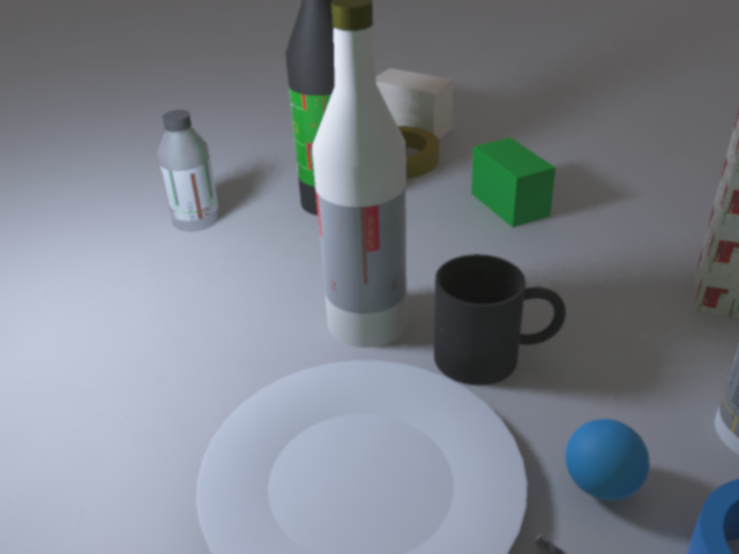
Q: In this picture, how far from the camera is the plate near (361, 468)?
A: 57.8cm
Q: Tell me which of the ball near (607, 459) and the bottle near (360, 193) sits nearer to the lens.
A: the ball
Q: Work out whether pixel (458, 259) or pixel (434, 79) is the more distant one.
A: pixel (434, 79)
